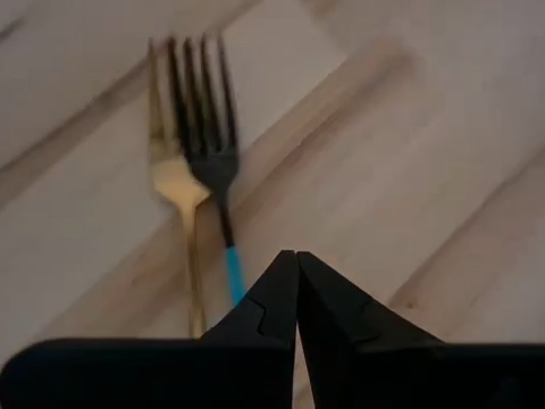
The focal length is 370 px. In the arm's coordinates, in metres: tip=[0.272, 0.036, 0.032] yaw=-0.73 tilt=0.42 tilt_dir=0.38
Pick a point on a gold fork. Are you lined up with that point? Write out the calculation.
Gold fork: at (178, 181)
Going straight down, the gripper lands at: (270, 256)
Error right in the image ~ -0.037 m
Error up in the image ~ 0.031 m
Image right, in the arm's axes = (cos(yaw), sin(yaw)) = (cos(-0.73), sin(-0.73)) = (0.745, -0.667)
Image up, in the arm's axes = (-sin(yaw), cos(yaw)) = (0.667, 0.745)
Move = error right * image right + error up * image up = -0.037 * (0.745, -0.667) + 0.031 * (0.667, 0.745) = (-0.007, 0.048) m
New position = tip + move = (0.272, 0.036) + (-0.007, 0.048) = (0.265, 0.084) m
Distance to move = sqrt((-0.007)**2 + 0.048**2) = 0.049 m
Lined up (within 0.02 m)? 0.049 >= 0.02, so no
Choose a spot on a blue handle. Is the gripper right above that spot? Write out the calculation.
Blue handle: at (234, 274)
Going straight down, the gripper lands at: (270, 256)
Error right in the image ~ -0.015 m
Error up in the image ~ -0.007 m
Image right, in the arm's axes = (cos(yaw), sin(yaw)) = (cos(-0.73), sin(-0.73)) = (0.745, -0.667)
Image up, in the arm's axes = (-sin(yaw), cos(yaw)) = (0.667, 0.745)
Move = error right * image right + error up * image up = -0.015 * (0.745, -0.667) + (-0.007) * (0.667, 0.745) = (-0.016, 0.005) m
New position = tip + move = (0.272, 0.036) + (-0.016, 0.005) = (0.256, 0.041) m
Distance to move = sqrt((-0.016)**2 + 0.005**2) = 0.017 m
Lined up (within 0.02 m)? 0.017 < 0.02, so yes
